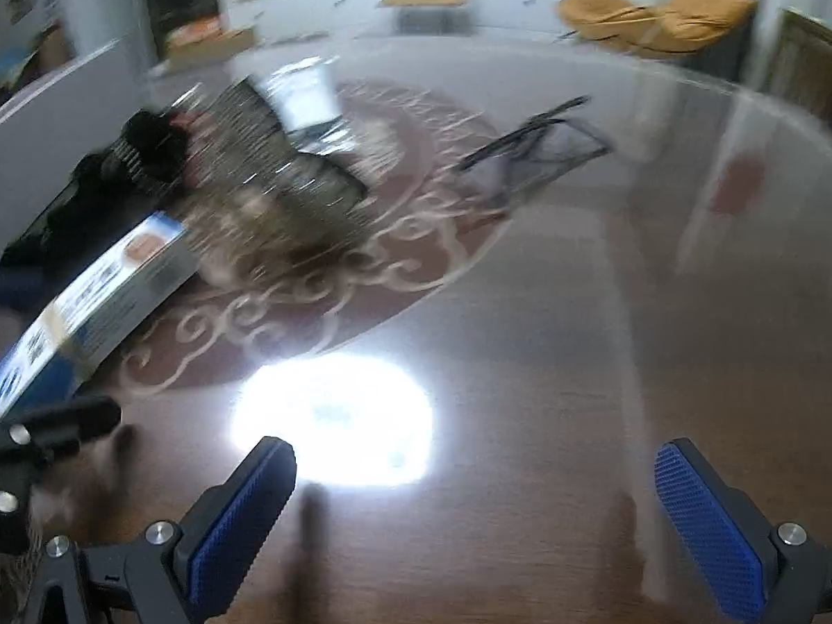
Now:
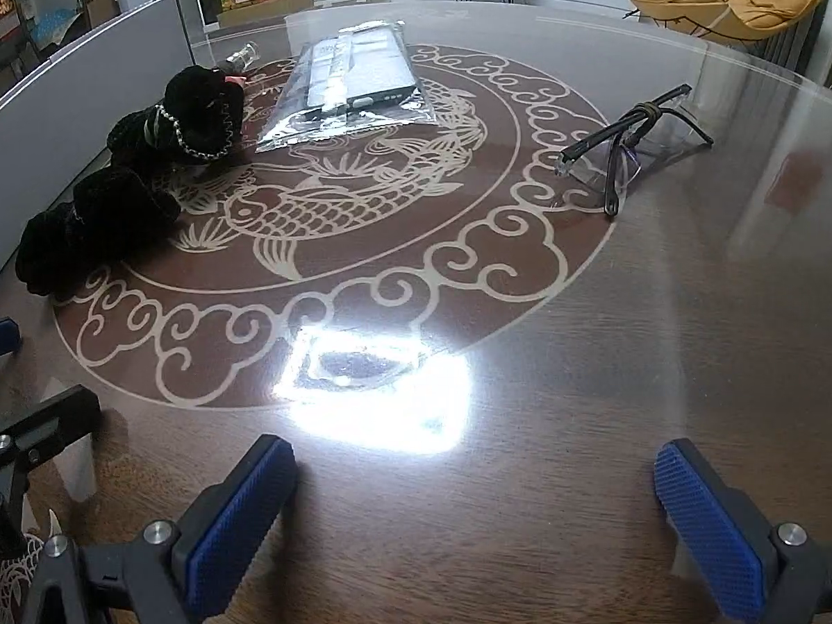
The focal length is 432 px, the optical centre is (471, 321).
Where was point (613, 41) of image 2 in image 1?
[527, 64]
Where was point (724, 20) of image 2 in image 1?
[657, 35]
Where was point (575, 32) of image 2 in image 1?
[491, 59]
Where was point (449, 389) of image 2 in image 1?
[358, 359]
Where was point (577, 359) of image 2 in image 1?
[466, 330]
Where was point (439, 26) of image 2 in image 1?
[366, 62]
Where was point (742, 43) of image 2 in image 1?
[676, 56]
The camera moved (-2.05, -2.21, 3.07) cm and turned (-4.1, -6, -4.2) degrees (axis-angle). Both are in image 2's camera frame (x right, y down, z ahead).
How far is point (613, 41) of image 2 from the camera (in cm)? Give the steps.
Match in image 1: (527, 64)
Lens distortion: too large to triangulate
Depth by eye ≈ 36.9 cm
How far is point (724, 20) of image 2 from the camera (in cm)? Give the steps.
Match in image 1: (657, 35)
Lens distortion: too large to triangulate
Depth by eye ≈ 125.3 cm
